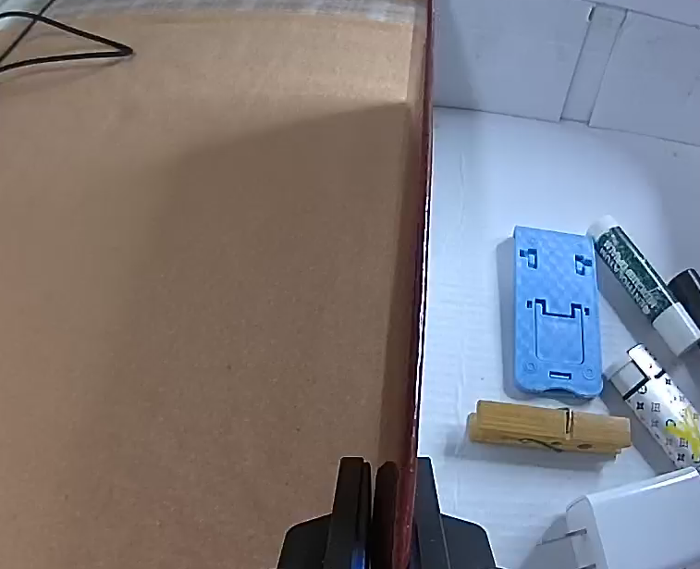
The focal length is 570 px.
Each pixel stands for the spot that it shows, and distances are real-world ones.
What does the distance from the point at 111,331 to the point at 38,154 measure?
0.143m

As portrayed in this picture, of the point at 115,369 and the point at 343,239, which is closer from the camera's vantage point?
the point at 115,369

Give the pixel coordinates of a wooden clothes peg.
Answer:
(549,435)

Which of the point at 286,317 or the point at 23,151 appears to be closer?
the point at 286,317

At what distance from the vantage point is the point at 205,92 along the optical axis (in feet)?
1.034

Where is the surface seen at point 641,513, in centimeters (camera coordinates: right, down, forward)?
(9.4, 7.3, 15.6)

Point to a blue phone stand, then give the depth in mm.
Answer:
(549, 315), 218 mm

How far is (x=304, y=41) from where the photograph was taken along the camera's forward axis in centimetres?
34.5

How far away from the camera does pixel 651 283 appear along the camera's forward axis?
0.712ft

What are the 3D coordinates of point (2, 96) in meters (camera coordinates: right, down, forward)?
(-0.245, -0.136, 0.332)

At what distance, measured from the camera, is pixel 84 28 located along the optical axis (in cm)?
37.6

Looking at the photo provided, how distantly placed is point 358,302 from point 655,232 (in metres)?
0.152

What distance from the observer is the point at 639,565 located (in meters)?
0.146

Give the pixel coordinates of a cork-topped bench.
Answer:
[73, 315]

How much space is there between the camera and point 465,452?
0.193 meters

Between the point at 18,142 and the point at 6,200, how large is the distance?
0.050 metres

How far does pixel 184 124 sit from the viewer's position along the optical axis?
298mm

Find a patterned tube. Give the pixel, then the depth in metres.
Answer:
(683, 430), 0.182 metres

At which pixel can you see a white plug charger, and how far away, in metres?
[646,532], 0.152 metres

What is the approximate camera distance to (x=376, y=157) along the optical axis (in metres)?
0.280

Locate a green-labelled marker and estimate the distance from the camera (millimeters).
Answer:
(642,287), 219 millimeters

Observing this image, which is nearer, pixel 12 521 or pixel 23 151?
pixel 12 521

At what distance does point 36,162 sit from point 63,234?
0.068 metres
